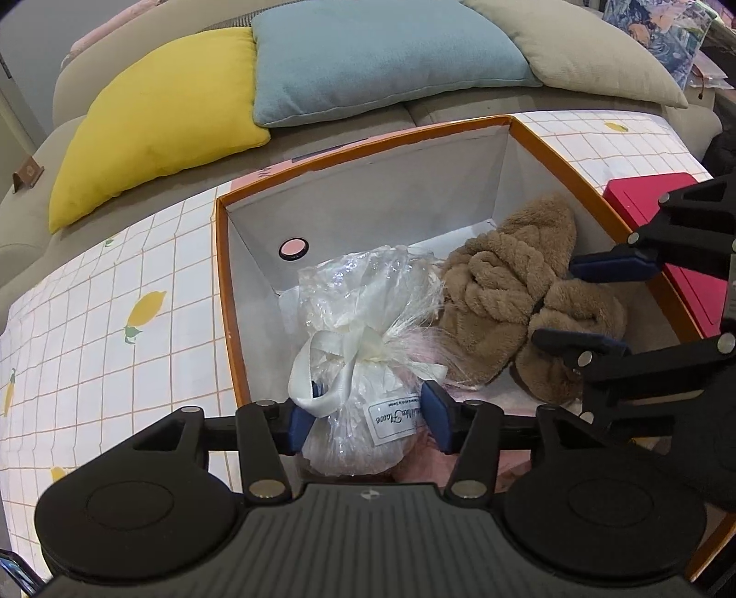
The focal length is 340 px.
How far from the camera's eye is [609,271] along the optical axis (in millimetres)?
130

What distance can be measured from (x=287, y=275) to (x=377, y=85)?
28.5 cm

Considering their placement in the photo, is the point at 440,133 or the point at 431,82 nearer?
the point at 440,133

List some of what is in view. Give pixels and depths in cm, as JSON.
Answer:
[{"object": "lemon-print cloth", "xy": [114, 331], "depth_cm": 28.6}, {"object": "storage box", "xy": [502, 183], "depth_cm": 24.7}]

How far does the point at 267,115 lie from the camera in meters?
0.361

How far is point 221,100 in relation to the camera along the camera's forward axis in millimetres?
353

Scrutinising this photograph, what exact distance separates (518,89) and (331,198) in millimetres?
425

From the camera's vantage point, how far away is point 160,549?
3.8 centimetres

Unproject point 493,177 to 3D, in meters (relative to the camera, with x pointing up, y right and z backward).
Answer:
(0.103, 0.099, -0.245)

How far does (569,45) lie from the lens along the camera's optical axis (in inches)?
13.79

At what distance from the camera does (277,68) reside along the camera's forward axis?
1.165ft

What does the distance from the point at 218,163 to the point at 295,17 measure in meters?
0.307

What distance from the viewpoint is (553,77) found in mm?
367

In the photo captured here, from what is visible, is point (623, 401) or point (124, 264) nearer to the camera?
point (623, 401)

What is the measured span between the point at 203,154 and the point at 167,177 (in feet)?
0.255

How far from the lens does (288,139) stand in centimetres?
40.3

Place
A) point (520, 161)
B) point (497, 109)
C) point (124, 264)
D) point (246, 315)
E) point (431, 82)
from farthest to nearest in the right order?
point (497, 109), point (431, 82), point (124, 264), point (520, 161), point (246, 315)

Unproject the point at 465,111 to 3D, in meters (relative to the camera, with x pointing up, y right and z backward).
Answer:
(0.286, 0.140, -0.427)
